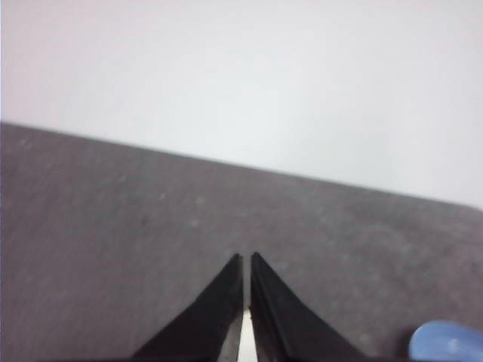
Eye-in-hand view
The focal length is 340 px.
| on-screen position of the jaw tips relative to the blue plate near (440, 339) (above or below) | above |
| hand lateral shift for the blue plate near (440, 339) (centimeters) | right: 24.8 |
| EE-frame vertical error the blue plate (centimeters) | down: 27.7 |
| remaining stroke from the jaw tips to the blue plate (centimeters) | 23.9 |
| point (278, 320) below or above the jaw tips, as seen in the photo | below |
